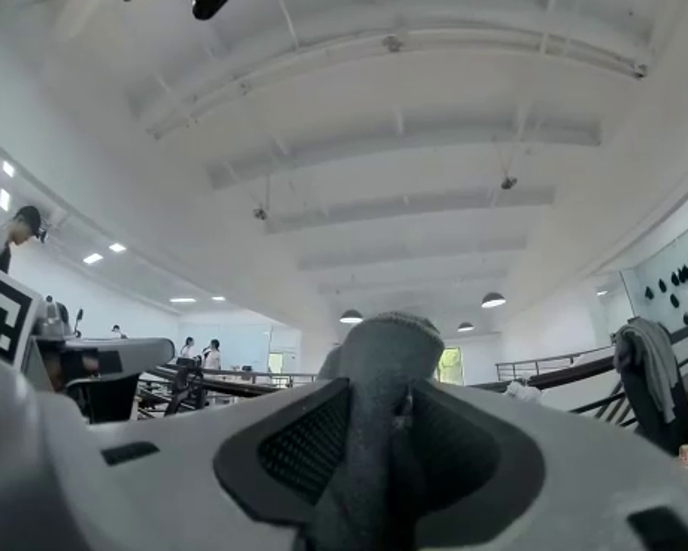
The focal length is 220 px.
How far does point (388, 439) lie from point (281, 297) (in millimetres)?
5329

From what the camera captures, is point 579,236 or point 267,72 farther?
point 579,236

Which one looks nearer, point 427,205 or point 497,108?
point 497,108

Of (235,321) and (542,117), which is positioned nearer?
(542,117)

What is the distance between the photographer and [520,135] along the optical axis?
1.88 meters

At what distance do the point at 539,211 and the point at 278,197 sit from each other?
4.66 metres

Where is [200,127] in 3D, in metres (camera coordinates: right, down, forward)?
(-1.774, -1.732, 2.208)

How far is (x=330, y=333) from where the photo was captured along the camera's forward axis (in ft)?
23.15

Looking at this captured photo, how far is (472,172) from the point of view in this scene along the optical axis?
2762mm

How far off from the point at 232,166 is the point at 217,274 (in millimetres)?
1838

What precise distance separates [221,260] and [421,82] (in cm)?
394.4

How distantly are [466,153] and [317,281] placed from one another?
4457mm

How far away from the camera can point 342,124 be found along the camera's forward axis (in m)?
2.30

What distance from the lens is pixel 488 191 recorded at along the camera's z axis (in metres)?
3.08

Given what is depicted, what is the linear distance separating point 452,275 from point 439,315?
1.86 metres

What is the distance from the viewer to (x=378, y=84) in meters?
1.80

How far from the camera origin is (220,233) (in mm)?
3701

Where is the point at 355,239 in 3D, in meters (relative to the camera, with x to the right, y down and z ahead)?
(0.237, -0.734, 4.534)

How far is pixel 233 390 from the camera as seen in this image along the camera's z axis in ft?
4.00

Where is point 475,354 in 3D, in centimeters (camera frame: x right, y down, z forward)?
(394.5, 247.4, 592.2)

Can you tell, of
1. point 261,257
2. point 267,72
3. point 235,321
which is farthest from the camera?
point 235,321

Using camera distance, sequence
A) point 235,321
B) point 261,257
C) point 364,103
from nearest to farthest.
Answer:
point 364,103
point 261,257
point 235,321

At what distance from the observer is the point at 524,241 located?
391.1 cm
